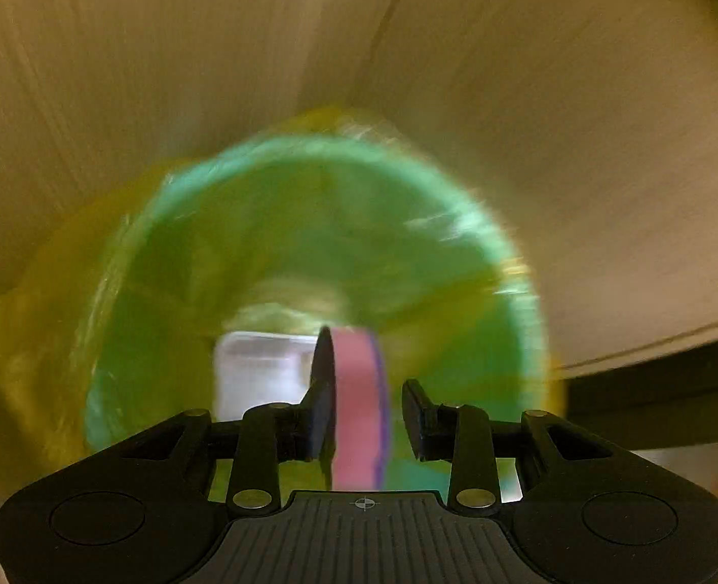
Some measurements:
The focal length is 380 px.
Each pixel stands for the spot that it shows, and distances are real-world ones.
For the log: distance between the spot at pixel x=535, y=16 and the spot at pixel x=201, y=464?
roughly 24.0 cm
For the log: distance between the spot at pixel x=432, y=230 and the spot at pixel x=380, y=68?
roughly 12.8 cm
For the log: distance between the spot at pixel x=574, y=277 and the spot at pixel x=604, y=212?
roughly 7.1 cm
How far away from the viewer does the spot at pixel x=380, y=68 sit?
roughly 22.7 cm
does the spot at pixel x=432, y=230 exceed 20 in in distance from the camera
nope
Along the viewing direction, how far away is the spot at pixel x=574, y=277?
roughly 27.1 cm
